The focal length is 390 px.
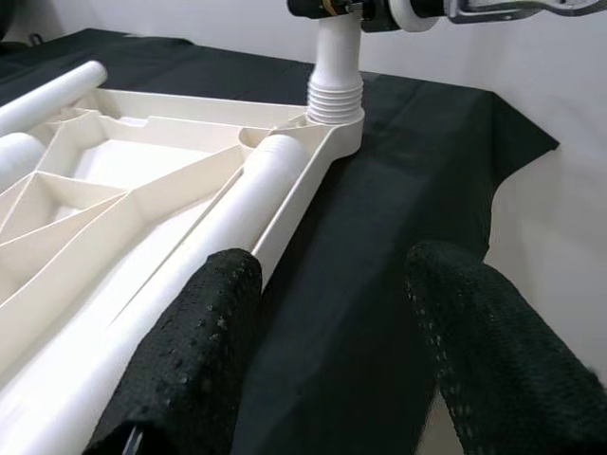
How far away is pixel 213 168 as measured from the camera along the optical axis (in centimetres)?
32.6

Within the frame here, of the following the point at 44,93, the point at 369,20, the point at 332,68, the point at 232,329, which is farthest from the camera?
the point at 44,93

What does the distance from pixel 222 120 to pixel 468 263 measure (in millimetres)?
374

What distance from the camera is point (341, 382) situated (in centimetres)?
22.4

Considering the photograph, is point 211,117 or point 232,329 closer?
point 232,329

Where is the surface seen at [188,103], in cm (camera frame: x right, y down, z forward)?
(-13.0, -13.5, 42.4)

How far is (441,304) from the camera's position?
0.083 meters

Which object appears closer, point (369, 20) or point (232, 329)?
point (232, 329)

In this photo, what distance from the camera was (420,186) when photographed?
0.338m

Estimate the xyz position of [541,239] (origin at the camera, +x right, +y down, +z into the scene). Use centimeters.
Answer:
(34.4, 1.9, 56.6)

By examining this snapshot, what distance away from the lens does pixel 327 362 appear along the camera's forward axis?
8.78 inches

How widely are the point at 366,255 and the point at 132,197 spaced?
0.181m

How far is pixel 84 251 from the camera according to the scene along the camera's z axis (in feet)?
0.863

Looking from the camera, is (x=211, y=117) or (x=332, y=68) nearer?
(x=332, y=68)

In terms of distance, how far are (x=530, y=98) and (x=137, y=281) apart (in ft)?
1.564

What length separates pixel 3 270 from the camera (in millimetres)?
252

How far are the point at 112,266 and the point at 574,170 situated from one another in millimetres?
531

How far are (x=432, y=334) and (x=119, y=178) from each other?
1.176 ft

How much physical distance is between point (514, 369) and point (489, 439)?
0.015 m

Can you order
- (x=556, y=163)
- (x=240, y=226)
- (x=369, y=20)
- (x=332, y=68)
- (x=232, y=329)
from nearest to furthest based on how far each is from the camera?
1. (x=232, y=329)
2. (x=240, y=226)
3. (x=369, y=20)
4. (x=332, y=68)
5. (x=556, y=163)

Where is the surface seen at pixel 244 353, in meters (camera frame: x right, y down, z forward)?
(-0.013, 0.027, 0.083)

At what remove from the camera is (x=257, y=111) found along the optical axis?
1.299 feet

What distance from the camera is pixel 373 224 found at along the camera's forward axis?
0.301m
